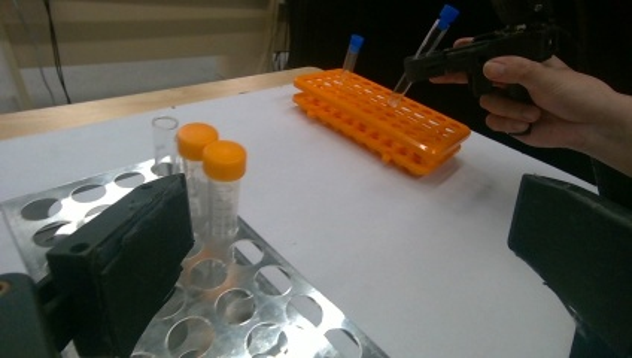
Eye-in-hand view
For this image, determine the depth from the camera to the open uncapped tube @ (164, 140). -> Maybe 20.4 cm.
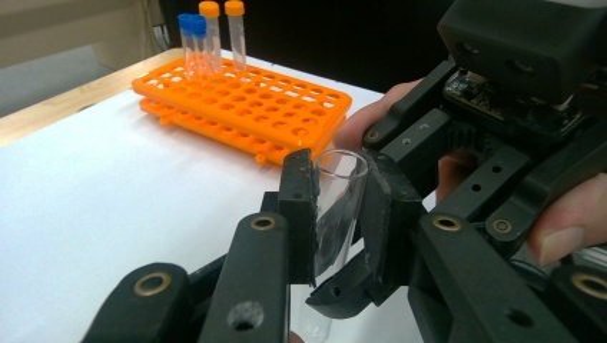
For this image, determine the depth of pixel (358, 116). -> Maybe 14.6 cm.
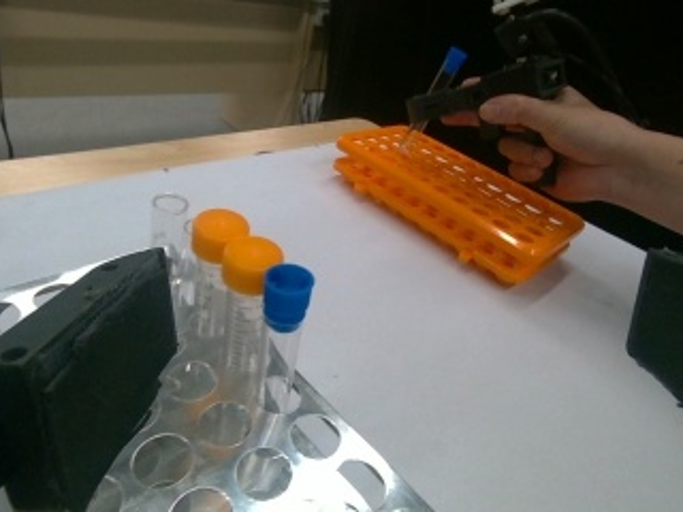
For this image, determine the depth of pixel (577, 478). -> Maybe 26.2 cm.
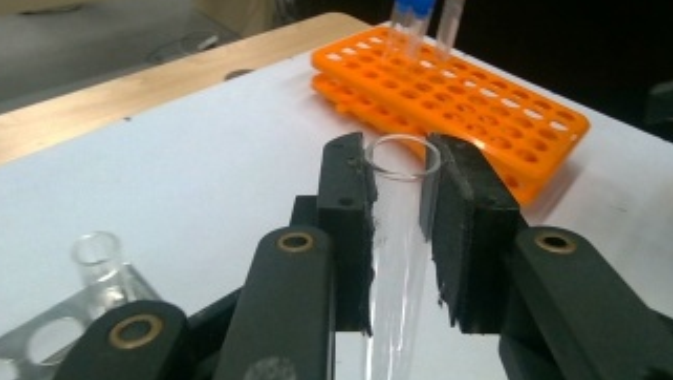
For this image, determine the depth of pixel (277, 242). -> Maybe 7.6 cm.
